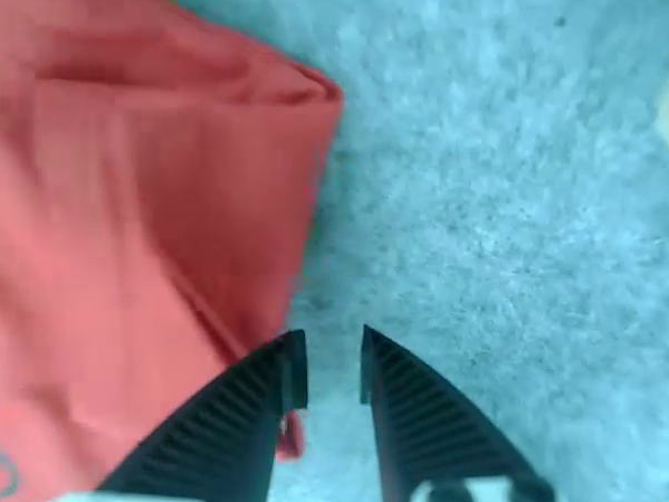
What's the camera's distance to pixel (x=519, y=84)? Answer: ~13.8 centimetres
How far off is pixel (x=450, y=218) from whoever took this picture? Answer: ~15.1 centimetres
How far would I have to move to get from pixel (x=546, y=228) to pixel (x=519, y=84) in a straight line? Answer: ~4.2 centimetres
